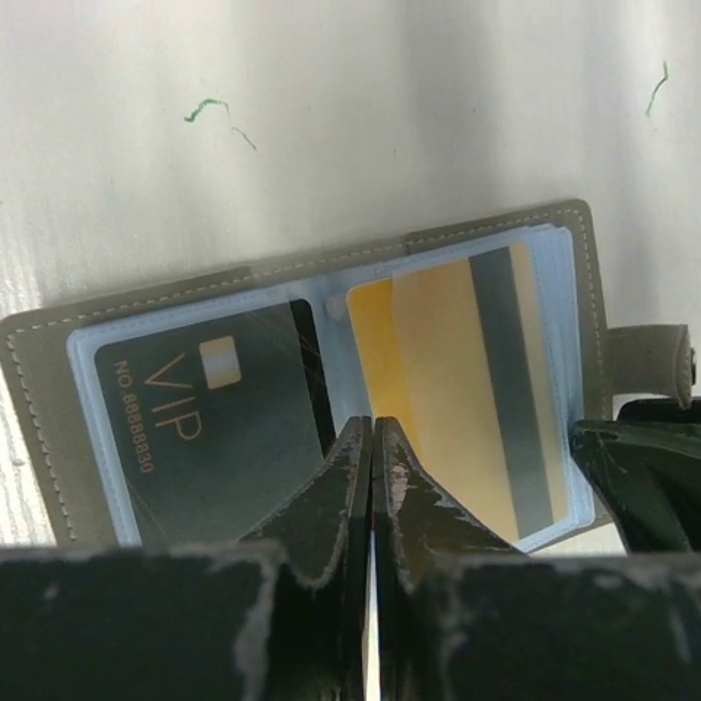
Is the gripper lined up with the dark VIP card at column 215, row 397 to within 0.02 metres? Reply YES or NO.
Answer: NO.
